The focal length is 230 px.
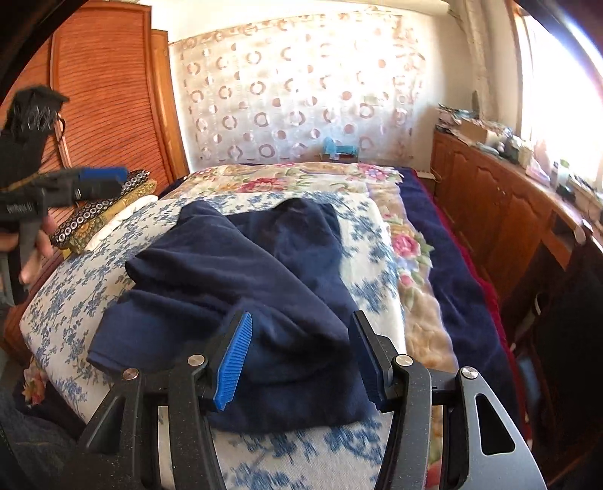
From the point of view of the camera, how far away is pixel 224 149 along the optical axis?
211.6 cm

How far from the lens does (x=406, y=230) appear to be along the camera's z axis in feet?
2.509

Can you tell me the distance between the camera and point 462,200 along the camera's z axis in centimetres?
132.5

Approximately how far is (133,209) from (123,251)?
212 millimetres

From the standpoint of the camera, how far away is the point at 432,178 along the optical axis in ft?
5.833

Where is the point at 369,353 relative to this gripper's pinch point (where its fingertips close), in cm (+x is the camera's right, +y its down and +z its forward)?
(2.6, 0.0, -4.7)

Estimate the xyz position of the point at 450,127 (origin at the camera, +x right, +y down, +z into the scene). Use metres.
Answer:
(1.219, -1.053, 1.386)

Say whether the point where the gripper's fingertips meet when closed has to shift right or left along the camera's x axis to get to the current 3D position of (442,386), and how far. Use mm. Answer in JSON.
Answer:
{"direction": "right", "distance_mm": 49}

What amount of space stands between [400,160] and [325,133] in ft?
2.403

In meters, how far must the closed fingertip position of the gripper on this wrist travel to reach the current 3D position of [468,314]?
0.528

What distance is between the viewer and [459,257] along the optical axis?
0.613 metres

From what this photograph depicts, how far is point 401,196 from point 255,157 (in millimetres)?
1607

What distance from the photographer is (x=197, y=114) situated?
187.7cm

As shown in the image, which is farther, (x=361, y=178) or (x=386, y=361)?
(x=361, y=178)

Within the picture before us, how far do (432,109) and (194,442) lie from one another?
235.4 cm

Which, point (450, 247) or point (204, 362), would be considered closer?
point (204, 362)

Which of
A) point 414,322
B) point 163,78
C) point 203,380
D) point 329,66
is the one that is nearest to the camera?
point 203,380

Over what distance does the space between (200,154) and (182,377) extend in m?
2.597

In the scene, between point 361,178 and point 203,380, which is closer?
point 203,380

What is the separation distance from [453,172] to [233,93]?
2.012m

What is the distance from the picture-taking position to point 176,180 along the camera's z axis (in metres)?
1.368

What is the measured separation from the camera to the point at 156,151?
113.9 centimetres

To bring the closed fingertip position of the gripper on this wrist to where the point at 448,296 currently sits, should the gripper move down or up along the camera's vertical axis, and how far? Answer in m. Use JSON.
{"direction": "down", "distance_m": 0.061}

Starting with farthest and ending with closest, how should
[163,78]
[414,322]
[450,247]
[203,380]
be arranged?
[163,78] → [450,247] → [414,322] → [203,380]

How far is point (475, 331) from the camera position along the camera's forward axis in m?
0.406

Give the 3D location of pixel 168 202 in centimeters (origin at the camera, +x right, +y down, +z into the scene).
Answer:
(-31.7, -13.4, 49.8)

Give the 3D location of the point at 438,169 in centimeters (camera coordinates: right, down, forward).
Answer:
(121.1, -76.5, 167.3)
